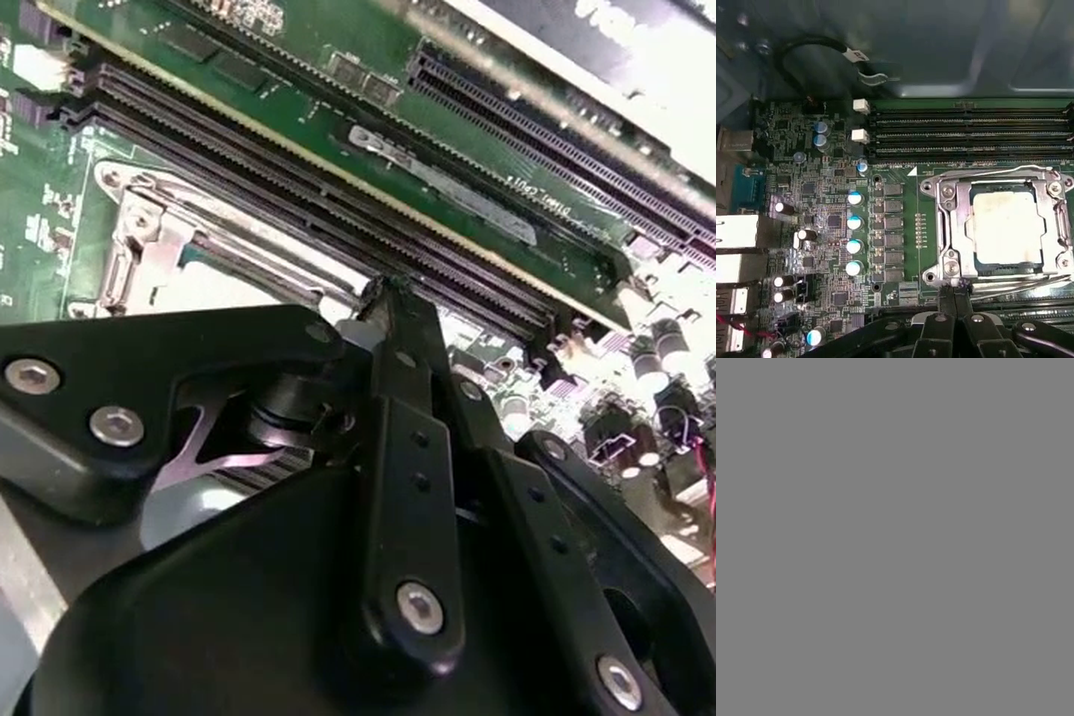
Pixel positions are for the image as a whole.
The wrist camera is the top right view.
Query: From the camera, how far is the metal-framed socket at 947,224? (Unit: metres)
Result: Maybe 0.184 metres.
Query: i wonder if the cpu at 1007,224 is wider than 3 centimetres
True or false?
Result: True
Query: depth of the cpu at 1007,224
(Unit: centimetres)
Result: About 18.3 centimetres.
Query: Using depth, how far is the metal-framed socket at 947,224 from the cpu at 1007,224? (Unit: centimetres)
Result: It comes to 3.7 centimetres.
